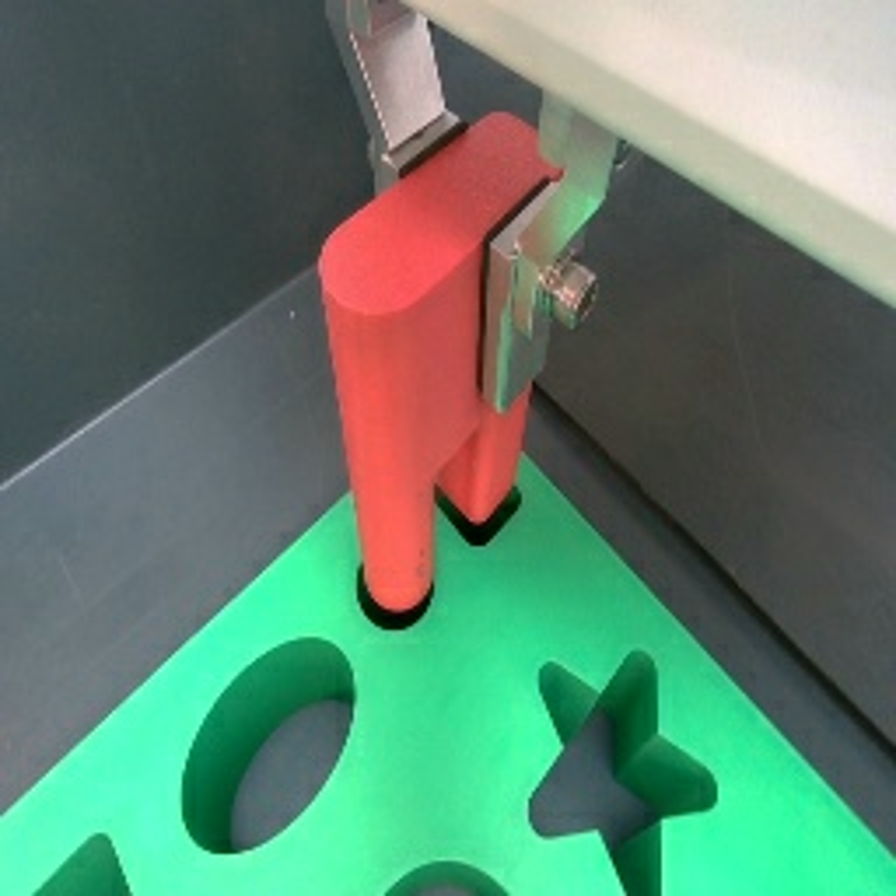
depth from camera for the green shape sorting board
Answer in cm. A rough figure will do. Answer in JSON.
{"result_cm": 17}

